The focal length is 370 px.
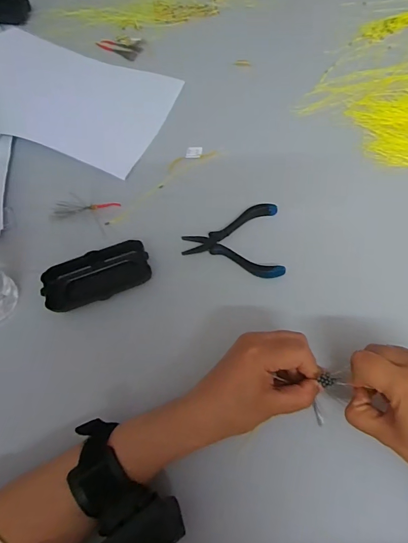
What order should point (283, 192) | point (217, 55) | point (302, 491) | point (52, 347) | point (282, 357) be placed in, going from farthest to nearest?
point (217, 55)
point (283, 192)
point (52, 347)
point (302, 491)
point (282, 357)

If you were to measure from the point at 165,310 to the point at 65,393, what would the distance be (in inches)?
4.96

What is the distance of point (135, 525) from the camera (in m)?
0.289

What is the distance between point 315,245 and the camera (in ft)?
1.365

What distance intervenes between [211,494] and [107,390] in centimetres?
14.0

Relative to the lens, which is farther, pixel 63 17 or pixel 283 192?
pixel 63 17

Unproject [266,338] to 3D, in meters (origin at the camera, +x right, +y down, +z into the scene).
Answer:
(0.052, 0.054, 0.298)

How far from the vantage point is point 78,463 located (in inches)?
11.32

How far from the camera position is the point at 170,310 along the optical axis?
400 mm

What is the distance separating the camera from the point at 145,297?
403mm

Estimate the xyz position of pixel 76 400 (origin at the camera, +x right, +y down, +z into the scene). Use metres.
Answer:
(-0.124, 0.126, 0.380)

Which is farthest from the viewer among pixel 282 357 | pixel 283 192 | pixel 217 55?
pixel 217 55

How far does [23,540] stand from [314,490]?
0.241 m

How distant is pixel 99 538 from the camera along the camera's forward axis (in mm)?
288

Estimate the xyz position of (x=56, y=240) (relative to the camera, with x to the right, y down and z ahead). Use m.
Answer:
(-0.172, -0.037, 0.448)

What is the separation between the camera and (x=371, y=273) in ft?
1.293

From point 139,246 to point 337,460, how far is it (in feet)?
0.960

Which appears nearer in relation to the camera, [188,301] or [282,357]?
[282,357]

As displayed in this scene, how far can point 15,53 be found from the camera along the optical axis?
53.1 cm

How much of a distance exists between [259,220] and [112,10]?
0.500 metres

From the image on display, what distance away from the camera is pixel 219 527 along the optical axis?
0.346 m

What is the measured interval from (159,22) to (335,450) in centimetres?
67.6

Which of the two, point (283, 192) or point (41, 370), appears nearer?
point (41, 370)
